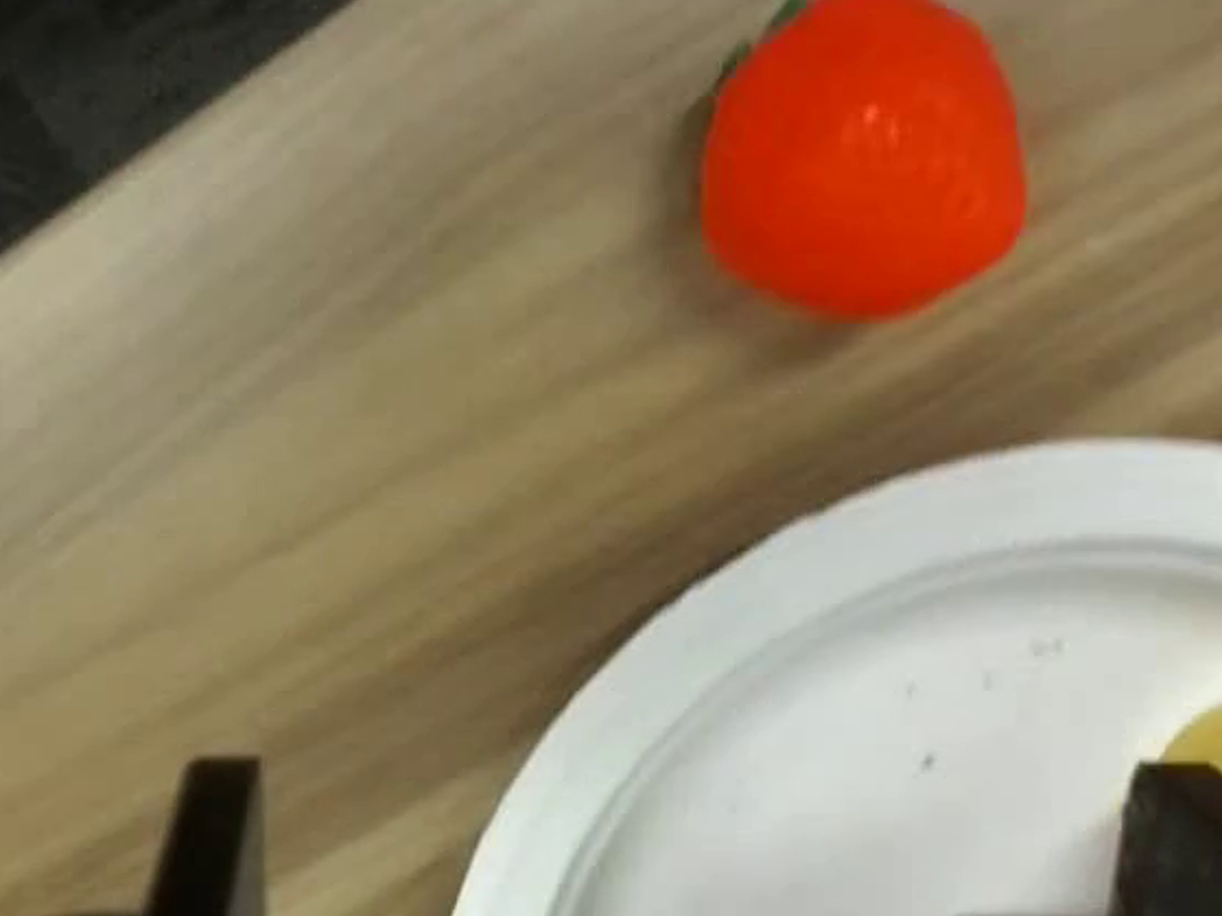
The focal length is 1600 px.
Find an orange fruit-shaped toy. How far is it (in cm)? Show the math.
Location: (858, 178)
Edges: (705, 150), (1019, 150)
Size in pixels = 1019 - 705 = 314 px
True size ~ 4.2 cm
Distance = focal length * true size / size in pixels = 1600 * 4.2 / 314 = 21.4 cm
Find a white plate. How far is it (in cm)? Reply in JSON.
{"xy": [849, 746], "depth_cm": 28.6}
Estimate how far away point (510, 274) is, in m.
0.264
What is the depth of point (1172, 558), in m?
0.268
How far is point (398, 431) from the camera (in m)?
0.273
